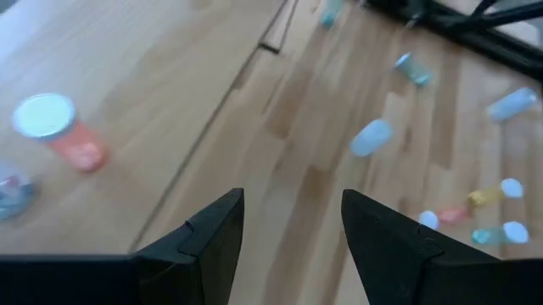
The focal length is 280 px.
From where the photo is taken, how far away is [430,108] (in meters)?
0.484

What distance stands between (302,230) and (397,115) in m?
0.261

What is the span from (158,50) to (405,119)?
394 mm

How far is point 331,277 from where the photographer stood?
1.119 feet

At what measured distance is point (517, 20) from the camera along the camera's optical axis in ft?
1.635

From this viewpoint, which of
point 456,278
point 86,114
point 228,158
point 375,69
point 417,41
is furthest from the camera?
point 417,41

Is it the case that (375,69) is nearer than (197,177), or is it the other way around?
(197,177)

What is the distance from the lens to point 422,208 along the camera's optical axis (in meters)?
0.402

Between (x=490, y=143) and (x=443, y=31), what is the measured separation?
0.251 meters

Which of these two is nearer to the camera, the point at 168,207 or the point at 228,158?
the point at 168,207

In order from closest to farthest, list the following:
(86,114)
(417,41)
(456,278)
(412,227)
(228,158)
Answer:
(456,278), (412,227), (86,114), (228,158), (417,41)

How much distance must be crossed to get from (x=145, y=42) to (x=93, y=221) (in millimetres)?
157

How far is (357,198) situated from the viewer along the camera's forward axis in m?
0.095

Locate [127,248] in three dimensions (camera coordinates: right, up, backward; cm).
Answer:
(-9.5, -6.1, -17.9)

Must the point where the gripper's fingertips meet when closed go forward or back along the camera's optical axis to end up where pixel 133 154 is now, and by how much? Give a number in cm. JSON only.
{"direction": "forward", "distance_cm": 9.3}

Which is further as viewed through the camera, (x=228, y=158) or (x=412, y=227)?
(x=228, y=158)

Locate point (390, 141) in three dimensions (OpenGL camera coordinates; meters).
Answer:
(0.188, 0.022, -0.439)

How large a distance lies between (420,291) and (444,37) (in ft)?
2.175

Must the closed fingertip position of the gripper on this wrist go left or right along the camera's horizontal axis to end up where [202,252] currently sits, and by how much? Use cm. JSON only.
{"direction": "left", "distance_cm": 2.6}

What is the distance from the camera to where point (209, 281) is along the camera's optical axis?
2.52 inches

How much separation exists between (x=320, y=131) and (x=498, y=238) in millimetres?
283

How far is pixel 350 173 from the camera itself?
1.319 feet

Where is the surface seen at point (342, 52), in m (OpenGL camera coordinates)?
(0.124, 0.186, -0.494)

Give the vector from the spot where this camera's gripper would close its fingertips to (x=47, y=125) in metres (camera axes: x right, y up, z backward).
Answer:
(-0.125, 0.034, -0.029)

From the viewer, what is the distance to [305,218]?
1.190 feet

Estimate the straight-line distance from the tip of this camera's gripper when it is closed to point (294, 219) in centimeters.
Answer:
25.9

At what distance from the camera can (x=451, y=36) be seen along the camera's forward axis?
564mm
